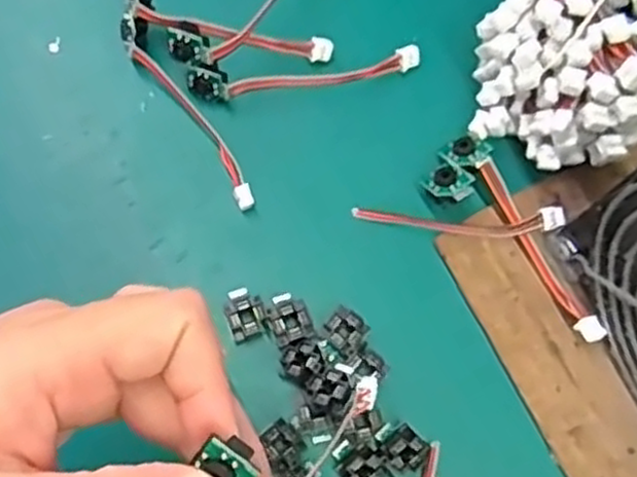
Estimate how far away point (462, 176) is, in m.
0.267
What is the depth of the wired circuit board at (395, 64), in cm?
28.8
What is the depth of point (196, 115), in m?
0.279
